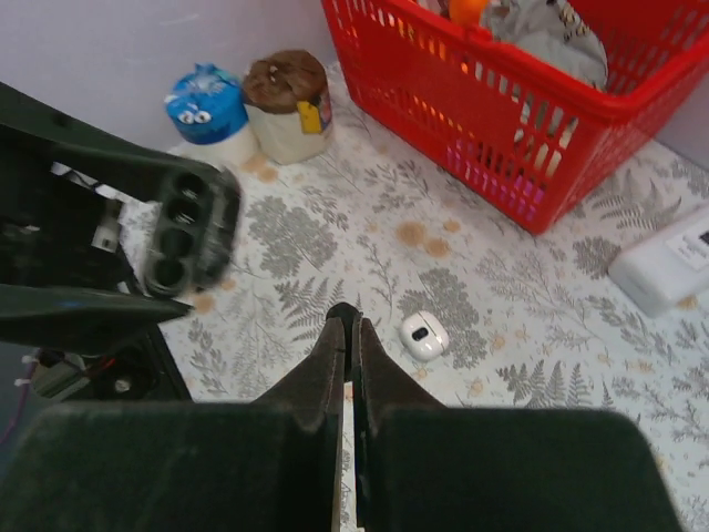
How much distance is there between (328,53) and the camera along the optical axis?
2.693 ft

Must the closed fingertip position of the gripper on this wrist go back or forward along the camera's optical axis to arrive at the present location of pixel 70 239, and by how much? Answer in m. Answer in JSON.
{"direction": "forward", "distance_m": 0.091}

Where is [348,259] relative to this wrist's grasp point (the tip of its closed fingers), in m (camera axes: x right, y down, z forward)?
(-0.007, -0.033, 0.419)

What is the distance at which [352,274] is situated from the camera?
0.56 metres

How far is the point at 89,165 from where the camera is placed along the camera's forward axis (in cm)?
23.0

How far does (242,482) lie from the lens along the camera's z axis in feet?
0.10

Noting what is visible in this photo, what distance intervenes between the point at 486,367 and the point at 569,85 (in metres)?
0.29

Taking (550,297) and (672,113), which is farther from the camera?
(672,113)

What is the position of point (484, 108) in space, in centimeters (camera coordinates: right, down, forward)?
(13.7, -17.1, 45.6)

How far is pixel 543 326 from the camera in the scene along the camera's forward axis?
19.49 inches

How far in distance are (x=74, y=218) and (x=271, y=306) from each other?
0.31 meters

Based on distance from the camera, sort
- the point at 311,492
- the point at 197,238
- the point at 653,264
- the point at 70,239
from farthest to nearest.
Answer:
the point at 653,264, the point at 70,239, the point at 197,238, the point at 311,492

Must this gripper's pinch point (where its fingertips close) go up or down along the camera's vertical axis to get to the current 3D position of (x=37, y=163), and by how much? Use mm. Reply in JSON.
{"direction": "up", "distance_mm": 76}

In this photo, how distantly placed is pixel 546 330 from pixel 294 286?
1.005ft

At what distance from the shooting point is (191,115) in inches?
23.05

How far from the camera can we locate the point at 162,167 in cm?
22.5

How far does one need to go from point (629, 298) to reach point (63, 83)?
0.80 metres

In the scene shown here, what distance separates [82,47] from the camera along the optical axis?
1.946 ft

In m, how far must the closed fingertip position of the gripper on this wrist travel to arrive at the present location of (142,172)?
0.16

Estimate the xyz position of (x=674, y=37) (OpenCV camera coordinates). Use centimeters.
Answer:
(39.0, -28.5, 52.7)

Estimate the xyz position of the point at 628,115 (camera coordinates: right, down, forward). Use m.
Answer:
(0.212, -0.120, 0.334)

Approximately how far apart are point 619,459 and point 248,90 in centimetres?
62.1

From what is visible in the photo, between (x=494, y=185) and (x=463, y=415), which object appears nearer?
(x=463, y=415)

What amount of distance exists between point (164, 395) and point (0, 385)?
22.3 cm

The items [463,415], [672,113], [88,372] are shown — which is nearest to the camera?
[463,415]

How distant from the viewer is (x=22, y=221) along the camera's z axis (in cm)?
22.1

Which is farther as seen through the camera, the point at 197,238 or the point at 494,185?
the point at 494,185
